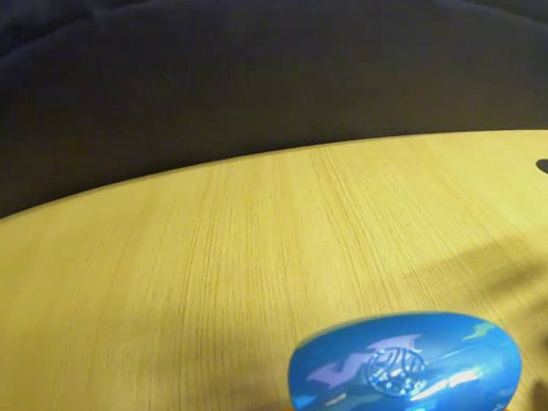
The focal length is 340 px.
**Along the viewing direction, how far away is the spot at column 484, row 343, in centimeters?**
7.4 centimeters

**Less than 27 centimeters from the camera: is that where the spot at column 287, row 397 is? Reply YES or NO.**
YES

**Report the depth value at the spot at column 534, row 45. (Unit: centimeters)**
32.1 centimeters

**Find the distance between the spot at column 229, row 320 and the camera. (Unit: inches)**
9.0 inches

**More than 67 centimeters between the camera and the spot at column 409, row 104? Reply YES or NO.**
NO

